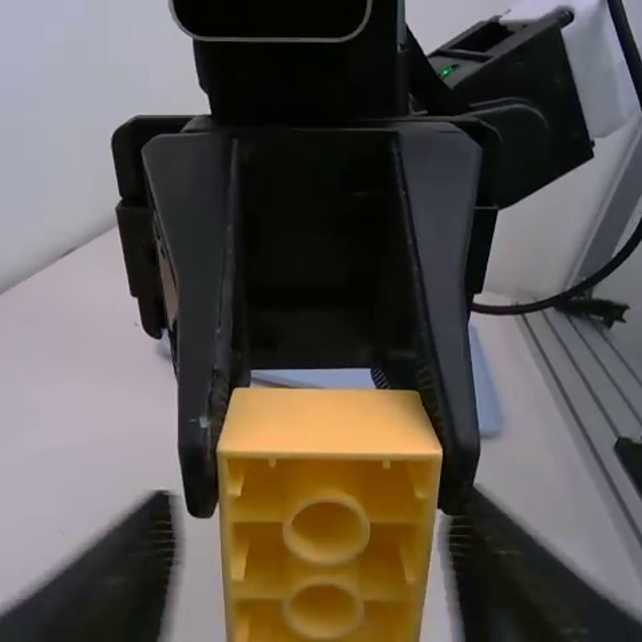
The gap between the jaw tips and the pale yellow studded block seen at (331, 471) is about 2.2cm.
